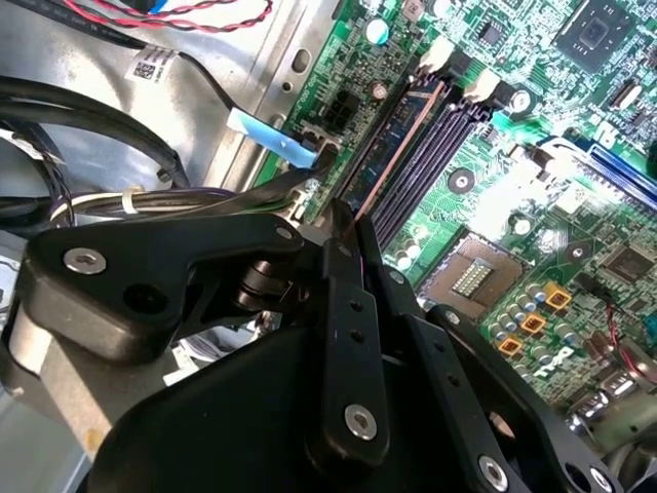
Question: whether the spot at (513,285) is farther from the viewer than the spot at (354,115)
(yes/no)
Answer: Yes.

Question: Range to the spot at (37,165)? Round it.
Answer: 15 cm from the camera.

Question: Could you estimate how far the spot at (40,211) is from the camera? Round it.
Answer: 17 cm, roughly.

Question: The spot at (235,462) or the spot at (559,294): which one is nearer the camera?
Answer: Pretty sure it's the spot at (235,462).

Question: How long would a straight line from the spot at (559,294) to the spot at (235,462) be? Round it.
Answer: Close to 20 cm.

